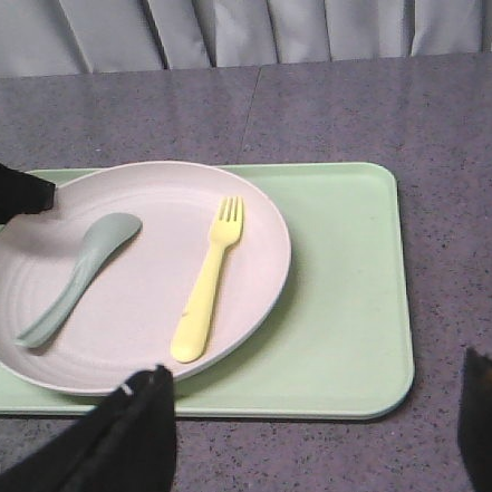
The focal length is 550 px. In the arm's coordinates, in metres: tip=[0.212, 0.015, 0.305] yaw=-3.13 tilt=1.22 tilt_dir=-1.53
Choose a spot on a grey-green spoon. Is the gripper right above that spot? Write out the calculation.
Grey-green spoon: at (112, 229)
Where the gripper would land: below the image
Gap right in the image ≈ -0.179 m
Gap up in the image ≈ 0.291 m
Image right, in the arm's axes = (cos(yaw), sin(yaw)) = (cos(-3.13), sin(-3.13)) = (-1.000, -0.012)
Image up, in the arm's axes = (-sin(yaw), cos(yaw)) = (0.012, -1.000)
Move = gap right × image right + gap up × image up = -0.179 × (-1.000, -0.012) + 0.291 × (0.012, -1.000) = (0.182, -0.289) m
Target = tip + move = (0.212, 0.015) + (0.182, -0.289) = (0.394, -0.274) m
Distance to move = √(0.182² + (-0.289)²) = 0.342 m
Lined up (within 0.02 m)? 0.342 ≥ 0.02, so no
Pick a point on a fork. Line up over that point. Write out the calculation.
Fork: at (225, 229)
Where the gripper would land: below the image
Gap right in the image ≈ -0.087 m
Gap up in the image ≈ 0.292 m
Image right, in the arm's axes = (cos(yaw), sin(yaw)) = (cos(-3.13), sin(-3.13)) = (-1.000, -0.012)
Image up, in the arm's axes = (-sin(yaw), cos(yaw)) = (0.012, -1.000)
Move = gap right × image right + gap up × image up = -0.087 × (-1.000, -0.012) + 0.292 × (0.012, -1.000) = (0.091, -0.291) m
Target = tip + move = (0.212, 0.015) + (0.091, -0.291) = (0.303, -0.276) m
Distance to move = √(0.091² + (-0.291)²) = 0.305 m
Already lined up (within 0.02 m)? 0.305 ≥ 0.02, so no
